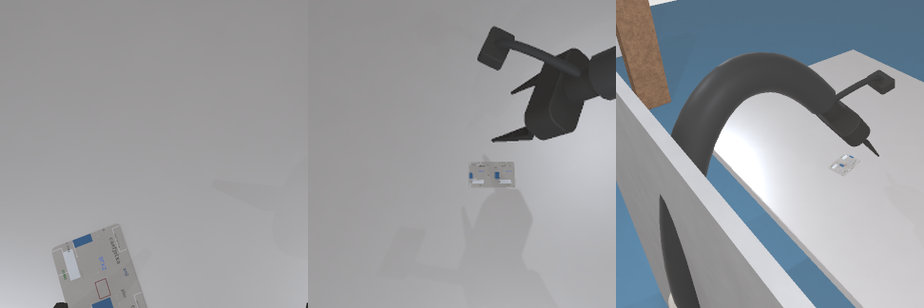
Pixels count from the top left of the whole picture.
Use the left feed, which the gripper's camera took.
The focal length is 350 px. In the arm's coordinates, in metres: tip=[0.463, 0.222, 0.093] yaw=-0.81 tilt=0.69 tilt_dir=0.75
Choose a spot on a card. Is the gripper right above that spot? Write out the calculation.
Card: at (100, 282)
Where the gripper would land if lowered straight down: (184, 285)
Gap right in the image: about -0.062 m
Gap up in the image: about 0.002 m
Image right, in the arm's axes = (cos(yaw), sin(yaw)) = (cos(-0.81), sin(-0.81)) = (0.689, -0.724)
Image up, in the arm's axes = (-sin(yaw), cos(yaw)) = (0.724, 0.689)
Move = gap right * image right + gap up * image up = -0.062 * (0.689, -0.724) + 0.002 * (0.724, 0.689) = (-0.041, 0.046) m
Target = tip + move = (0.463, 0.222) + (-0.041, 0.046) = (0.422, 0.268) m
Length of the move = sqrt((-0.041)^2 + 0.046^2) = 0.062 m
Lined up (within 0.02 m)? 0.062 >= 0.02, so no
